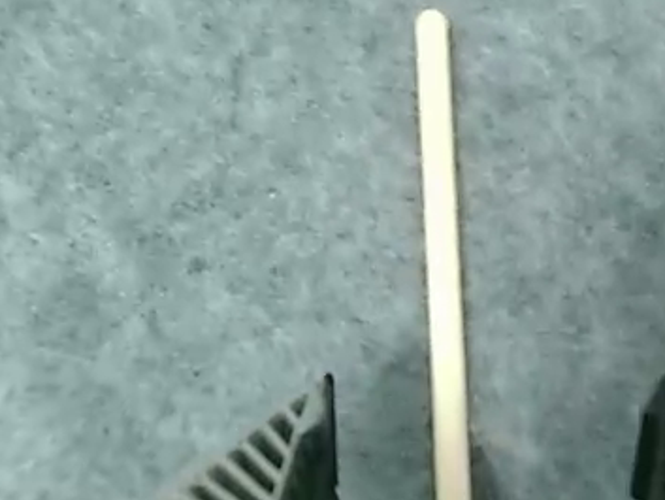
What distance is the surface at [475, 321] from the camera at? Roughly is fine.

151 mm

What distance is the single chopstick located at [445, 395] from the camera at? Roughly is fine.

147 mm

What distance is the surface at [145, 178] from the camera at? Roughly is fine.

150 mm

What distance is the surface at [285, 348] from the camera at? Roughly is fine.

147 mm

